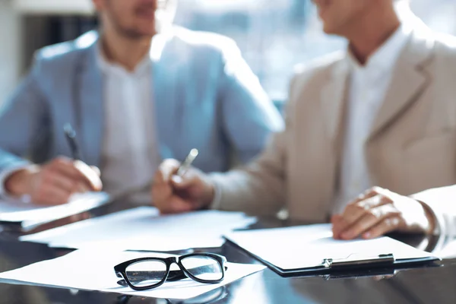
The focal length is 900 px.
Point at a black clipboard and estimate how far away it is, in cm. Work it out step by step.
Pixel: (344, 263)
Edges: (227, 242), (438, 260)
Size in pixels = √((438 - 227)² + (260 - 242)²) = 212 px
Actual size ≈ 28.3 cm
Distance = focal length × actual size / size in pixels = 900 × 28.3 / 212 = 120.1 cm
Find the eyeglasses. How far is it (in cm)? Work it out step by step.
Pixel: (163, 271)
Edges: (115, 274), (226, 267)
Size in pixels = √((226 - 115)² + (274 - 267)²) = 111 px
Actual size ≈ 14.2 cm
Distance = focal length × actual size / size in pixels = 900 × 14.2 / 111 = 115.1 cm
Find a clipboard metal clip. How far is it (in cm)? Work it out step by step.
Pixel: (359, 261)
Edges: (321, 264), (394, 259)
Size in pixels = √((394 - 321)² + (264 - 259)²) = 73 px
Actual size ≈ 9.8 cm
Distance = focal length × actual size / size in pixels = 900 × 9.8 / 73 = 120.8 cm
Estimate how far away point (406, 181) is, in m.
1.750
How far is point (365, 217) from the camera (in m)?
1.361
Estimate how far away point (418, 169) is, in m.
1.740
